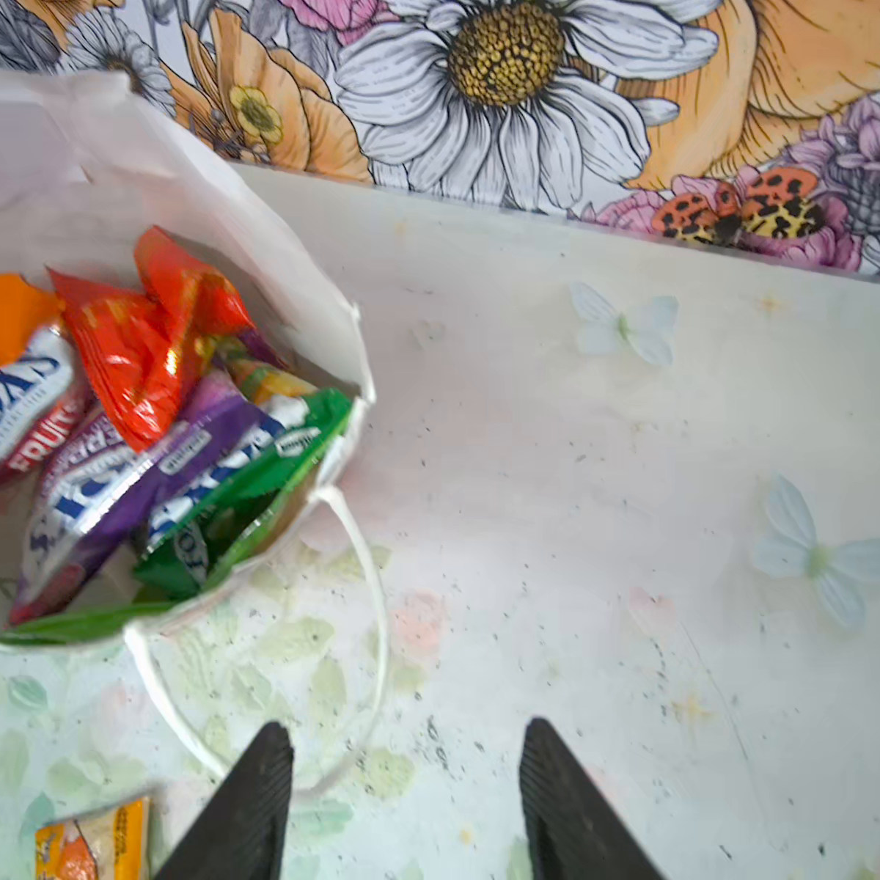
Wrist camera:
On the horizontal axis of the image, the yellow-orange packet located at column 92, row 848 is positioned relative to the gripper on the left.
The vertical direction in the image that takes the gripper away from the yellow-orange packet is up.
